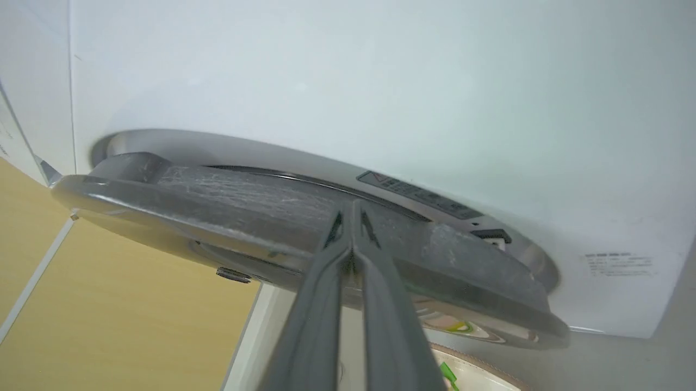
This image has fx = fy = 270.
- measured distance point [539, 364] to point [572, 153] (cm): 58
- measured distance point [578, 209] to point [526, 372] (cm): 49
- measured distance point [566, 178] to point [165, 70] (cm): 14
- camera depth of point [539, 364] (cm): 46
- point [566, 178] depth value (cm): 9
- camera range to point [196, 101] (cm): 10
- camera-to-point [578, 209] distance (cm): 10
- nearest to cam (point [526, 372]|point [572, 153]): point [572, 153]
